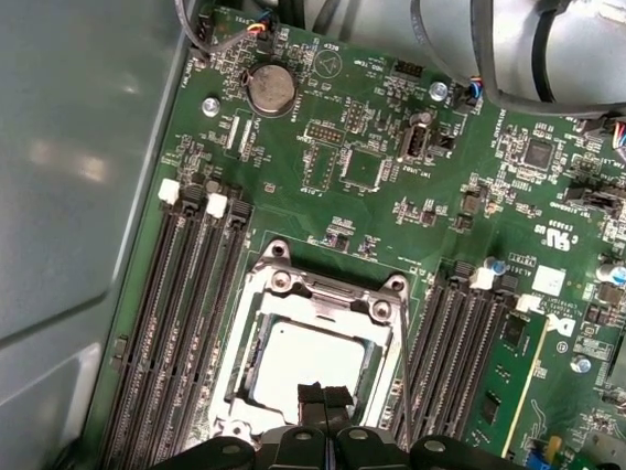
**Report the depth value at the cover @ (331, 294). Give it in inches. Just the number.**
7.5

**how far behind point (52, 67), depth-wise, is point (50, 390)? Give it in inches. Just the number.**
2.3

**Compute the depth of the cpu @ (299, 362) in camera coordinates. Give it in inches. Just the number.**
7.5

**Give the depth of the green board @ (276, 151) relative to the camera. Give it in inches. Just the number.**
7.6

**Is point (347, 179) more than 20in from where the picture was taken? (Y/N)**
N.

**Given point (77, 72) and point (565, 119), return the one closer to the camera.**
point (77, 72)

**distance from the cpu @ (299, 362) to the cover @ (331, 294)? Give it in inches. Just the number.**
1.3

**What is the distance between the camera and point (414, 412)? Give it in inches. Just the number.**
7.8

